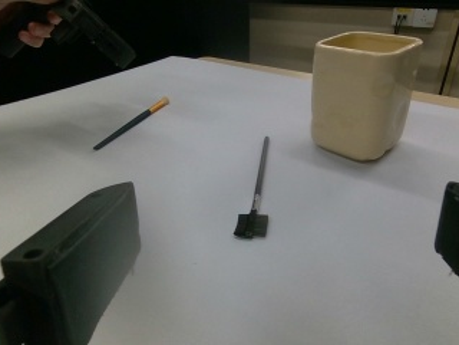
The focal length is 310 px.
In a left-right mirrored copy of this photo, which side shows the gold-banded brush at 131,122, right or left?
right
Would the black brush at 256,187 need a longer hook than the gold-banded brush at 131,122 to pull it in to the camera?
no
A guess about which side of the gold-banded brush at 131,122 the cup is on turned out incorrect. Which side was guessed, left or right?
left
Which side of the black brush at 256,187 would I tap, right or left as seen in the image, to move it closer to the cup?
left
Would the black brush at 256,187 take up less of the picture if it were relocated to the gold-banded brush at 131,122's position?
yes
If the picture loses rows of pixels from its top, does the black brush at 256,187 outlast the gold-banded brush at 131,122?
yes
